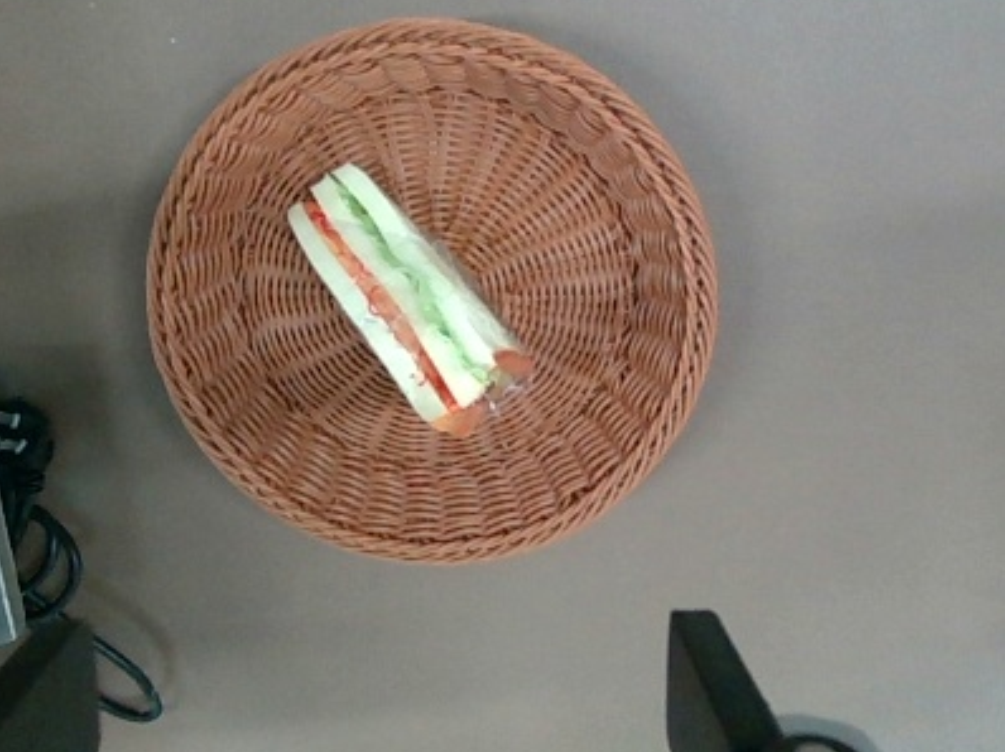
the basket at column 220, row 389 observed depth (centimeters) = 53
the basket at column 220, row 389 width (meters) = 0.29
